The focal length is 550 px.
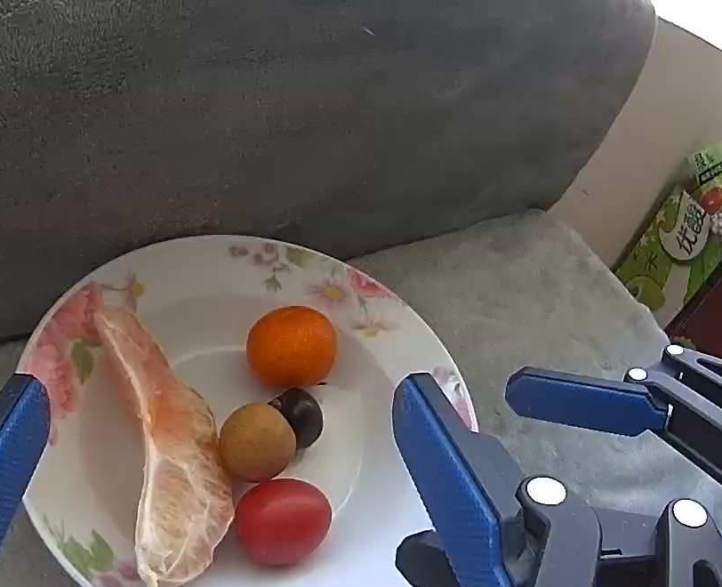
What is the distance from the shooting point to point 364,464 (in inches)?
8.59

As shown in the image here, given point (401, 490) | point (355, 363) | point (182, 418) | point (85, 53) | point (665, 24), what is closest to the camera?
point (85, 53)

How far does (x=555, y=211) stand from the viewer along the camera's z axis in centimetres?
46.7

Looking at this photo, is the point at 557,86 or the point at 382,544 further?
the point at 557,86

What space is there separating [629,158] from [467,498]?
0.534 m

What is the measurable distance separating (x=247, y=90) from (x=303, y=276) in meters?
0.094

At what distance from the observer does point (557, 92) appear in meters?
0.303

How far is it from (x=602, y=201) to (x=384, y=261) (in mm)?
344

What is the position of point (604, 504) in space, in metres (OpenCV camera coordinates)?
(0.131, 0.108, 0.248)

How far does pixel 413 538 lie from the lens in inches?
4.86

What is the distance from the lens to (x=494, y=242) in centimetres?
36.7

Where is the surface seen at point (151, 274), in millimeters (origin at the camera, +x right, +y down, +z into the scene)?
(-89, -7, 221)

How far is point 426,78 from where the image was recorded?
235 mm

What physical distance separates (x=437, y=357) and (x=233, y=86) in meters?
0.141

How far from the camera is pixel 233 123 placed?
0.636 ft

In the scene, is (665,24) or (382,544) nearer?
(382,544)

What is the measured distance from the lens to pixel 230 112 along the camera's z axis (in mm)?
189
